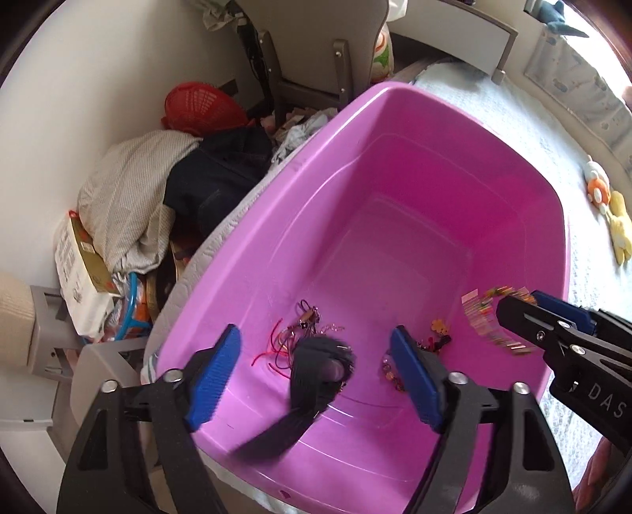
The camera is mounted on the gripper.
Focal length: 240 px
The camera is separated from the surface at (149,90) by 57.4 centimetres.
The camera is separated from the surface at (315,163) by 16.3 centimetres.
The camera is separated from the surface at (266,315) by 23.6 centimetres.
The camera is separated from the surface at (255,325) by 22.3 centimetres.
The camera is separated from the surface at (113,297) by 49.2 centimetres.
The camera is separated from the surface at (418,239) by 33.5 centimetres.
